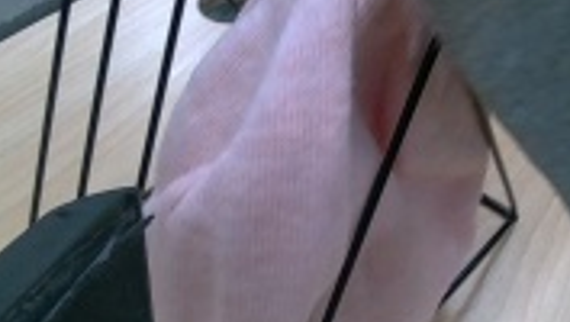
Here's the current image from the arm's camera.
Who is nearer to the camera, the point at [107, 172] or the point at [510, 107]? Answer: Checking the point at [107, 172] against the point at [510, 107], the one with less depth is the point at [510, 107].
Is it the point at [555, 66] or the point at [249, 20] that's closer to the camera? Answer: Of the point at [555, 66] and the point at [249, 20], the shallower in depth is the point at [555, 66].
What's the camera depth reading for the point at [436, 204], in cm? Answer: The point at [436, 204] lies at roughly 25.9cm from the camera.
What is the true 3D distance from the point at [436, 204] to the point at [555, 66], in cm? Answer: From the point at [436, 204] to the point at [555, 66] it is 13.0cm.
What's the depth to the point at [336, 59], in cm? Answer: The point at [336, 59] is at a depth of 16.9cm.
What depth does the camera see the point at [249, 162] at, in cm? Answer: The point at [249, 162] appears at a camera distance of 16.9cm.
